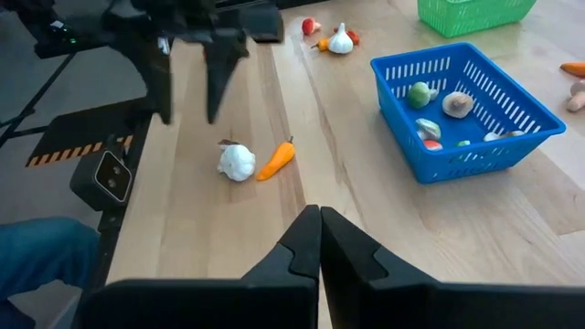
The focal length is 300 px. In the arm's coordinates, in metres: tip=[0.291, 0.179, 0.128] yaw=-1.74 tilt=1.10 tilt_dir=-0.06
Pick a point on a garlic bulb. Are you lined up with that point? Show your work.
Garlic bulb: pixel (340, 46)
Where the gripper would land if lowered straight down: (351, 320)
Gap right in the image: about 0.032 m, after correcting for the viewing angle (in raw pixels, the point is left of the landing spot)
Gap up in the image: about 0.366 m
Image right, in the arm's axes = (cos(yaw), sin(yaw)) = (cos(-1.74), sin(-1.74)) = (-0.168, -0.986)
Image up, in the arm's axes = (-sin(yaw), cos(yaw)) = (0.986, -0.168)
Move = gap right * image right + gap up * image up = 0.032 * (-0.168, -0.986) + 0.366 * (0.986, -0.168) = (0.355, -0.093) m
New position = tip + move = (0.291, 0.179) + (0.355, -0.093) = (0.646, 0.086) m
Length of the move = sqrt(0.355^2 + (-0.093)^2) = 0.367 m
Lined up (within 0.02 m)? 0.367 >= 0.02, so no
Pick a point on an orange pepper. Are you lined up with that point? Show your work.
Orange pepper: pixel (283, 155)
Where the gripper would land if lowered straight down: (351, 320)
Gap right in the image: about -0.049 m
Gap up in the image: about 0.159 m
Image right, in the arm's axes = (cos(yaw), sin(yaw)) = (cos(-1.74), sin(-1.74)) = (-0.168, -0.986)
Image up, in the arm's axes = (-sin(yaw), cos(yaw)) = (0.986, -0.168)
Move = gap right * image right + gap up * image up = -0.049 * (-0.168, -0.986) + 0.159 * (0.986, -0.168) = (0.165, 0.022) m
New position = tip + move = (0.291, 0.179) + (0.165, 0.022) = (0.456, 0.201) m
Length of the move = sqrt(0.165^2 + 0.022^2) = 0.166 m
Lined up (within 0.02 m)? 0.166 >= 0.02, so no
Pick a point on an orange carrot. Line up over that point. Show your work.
Orange carrot: pixel (569, 68)
Where the gripper would land if lowered straight down: (351, 320)
Gap right in the image: about 0.292 m
Gap up in the image: about 0.266 m
Image right, in the arm's axes = (cos(yaw), sin(yaw)) = (cos(-1.74), sin(-1.74)) = (-0.168, -0.986)
Image up, in the arm's axes = (-sin(yaw), cos(yaw)) = (0.986, -0.168)
Move = gap right * image right + gap up * image up = 0.292 * (-0.168, -0.986) + 0.266 * (0.986, -0.168) = (0.213, -0.333) m
New position = tip + move = (0.291, 0.179) + (0.213, -0.333) = (0.504, -0.154) m
Length of the move = sqrt(0.213^2 + (-0.333)^2) = 0.395 m
Lined up to begin with (within 0.02 m)? 0.395 >= 0.02, so no
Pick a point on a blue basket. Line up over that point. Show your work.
Blue basket: pixel (452, 67)
Where the gripper would land if lowered straight down: (351, 320)
Gap right in the image: about 0.148 m
Gap up in the image: about 0.251 m
Image right, in the arm's axes = (cos(yaw), sin(yaw)) = (cos(-1.74), sin(-1.74)) = (-0.168, -0.986)
Image up, in the arm's axes = (-sin(yaw), cos(yaw)) = (0.986, -0.168)
Move = gap right * image right + gap up * image up = 0.148 * (-0.168, -0.986) + 0.251 * (0.986, -0.168) = (0.223, -0.188) m
New position = tip + move = (0.291, 0.179) + (0.223, -0.188) = (0.514, -0.009) m
Length of the move = sqrt(0.223^2 + (-0.188)^2) = 0.292 m
Lined up to begin with (within 0.02 m)? 0.292 >= 0.02, so no
